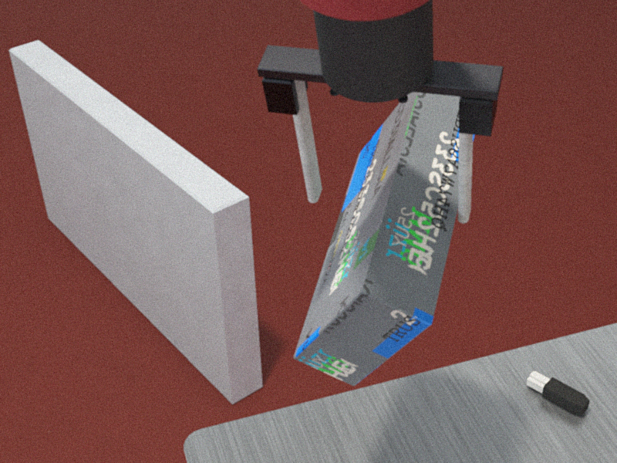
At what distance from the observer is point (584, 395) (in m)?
0.725

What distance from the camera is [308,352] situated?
20.90 inches

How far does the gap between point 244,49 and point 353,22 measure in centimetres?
251.8

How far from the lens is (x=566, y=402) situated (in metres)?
0.723

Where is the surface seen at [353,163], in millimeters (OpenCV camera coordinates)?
(114, -171, 2328)

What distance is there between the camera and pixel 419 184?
0.517 meters

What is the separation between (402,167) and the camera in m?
0.518

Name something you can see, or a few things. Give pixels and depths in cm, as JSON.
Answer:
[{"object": "box", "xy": [387, 242], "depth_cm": 48.8}]

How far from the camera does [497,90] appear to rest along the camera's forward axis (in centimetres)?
43.8

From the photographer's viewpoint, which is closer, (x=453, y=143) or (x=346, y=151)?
(x=453, y=143)

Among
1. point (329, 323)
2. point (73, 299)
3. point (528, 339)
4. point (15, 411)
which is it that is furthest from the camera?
point (73, 299)

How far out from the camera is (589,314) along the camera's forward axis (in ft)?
6.103

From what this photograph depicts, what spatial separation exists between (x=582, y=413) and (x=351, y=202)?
0.281 metres

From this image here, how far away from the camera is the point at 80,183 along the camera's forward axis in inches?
73.71

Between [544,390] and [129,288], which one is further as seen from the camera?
[129,288]

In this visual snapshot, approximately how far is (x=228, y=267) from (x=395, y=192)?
101.5 centimetres

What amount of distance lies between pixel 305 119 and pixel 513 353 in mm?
373

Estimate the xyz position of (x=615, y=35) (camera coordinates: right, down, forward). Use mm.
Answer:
(967, -618, 2897)
